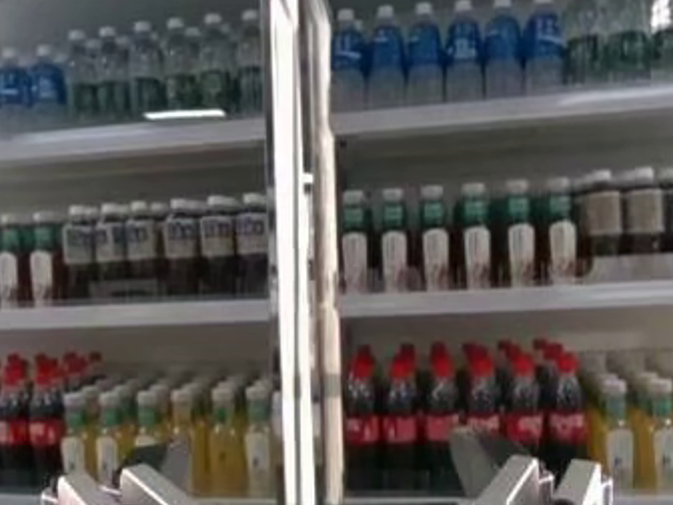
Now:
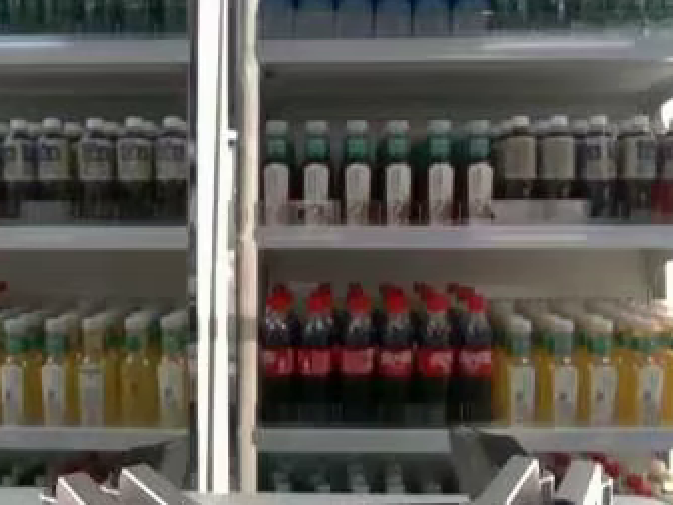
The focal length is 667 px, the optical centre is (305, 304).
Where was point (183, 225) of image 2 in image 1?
[264, 297]
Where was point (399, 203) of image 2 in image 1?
[479, 265]
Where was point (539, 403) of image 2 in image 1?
[640, 469]
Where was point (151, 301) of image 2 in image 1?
[236, 372]
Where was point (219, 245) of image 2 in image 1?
[300, 314]
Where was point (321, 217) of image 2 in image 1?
[401, 283]
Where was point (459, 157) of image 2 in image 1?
[539, 216]
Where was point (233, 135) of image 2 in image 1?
[310, 210]
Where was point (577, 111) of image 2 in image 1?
[665, 160]
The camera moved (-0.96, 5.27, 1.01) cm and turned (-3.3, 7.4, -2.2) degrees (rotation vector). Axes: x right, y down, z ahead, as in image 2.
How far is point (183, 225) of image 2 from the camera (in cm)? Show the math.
In image 1: (264, 297)
Lens distortion: small
With the camera's turn undone = (264, 297) rotated by (3.3, -7.4, 2.2) degrees = (177, 255)
Shift in y = 255 - 225 = 30 px
Pixels from centre = 255 - 304 = -49 px
Depth = (focal length × move down - pixels from centre × move ahead) / shift = (667 × 5.27 - (-49) × 1.01) / 30 = (3515.09 - (-49.49)) / 30 = 3564.58 / 30 = 118.8 cm
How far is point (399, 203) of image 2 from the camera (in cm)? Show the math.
In image 1: (479, 265)
Lens distortion: small
With the camera's turn undone = (479, 265) rotated by (3.3, -7.4, 2.2) degrees = (392, 233)
Shift in y = 233 - 203 = 30 px
Pixels from centre = 233 - 304 = -71 px
Depth = (focal length × move down - pixels from centre × move ahead) / shift = (667 × 5.27 - (-71) × 1.01) / 30 = (3515.09 - (-71.71)) / 30 = 3586.8 / 30 = 119.6 cm
